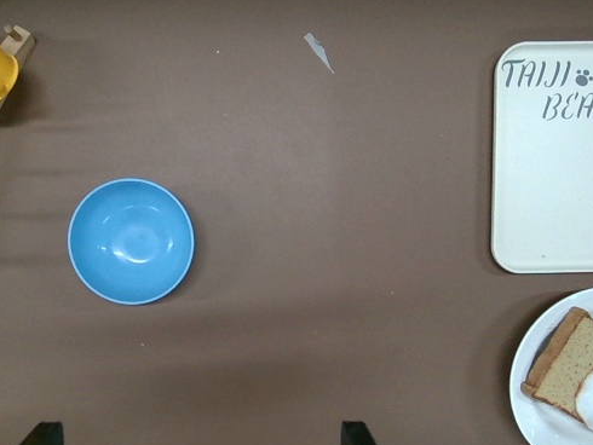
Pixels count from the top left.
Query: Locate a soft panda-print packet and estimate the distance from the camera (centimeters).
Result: There isn't a soft panda-print packet in this view.
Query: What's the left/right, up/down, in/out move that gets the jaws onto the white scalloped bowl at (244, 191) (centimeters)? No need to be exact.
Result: This photo doesn't show any white scalloped bowl.
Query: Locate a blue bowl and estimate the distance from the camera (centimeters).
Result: (132, 240), 54cm
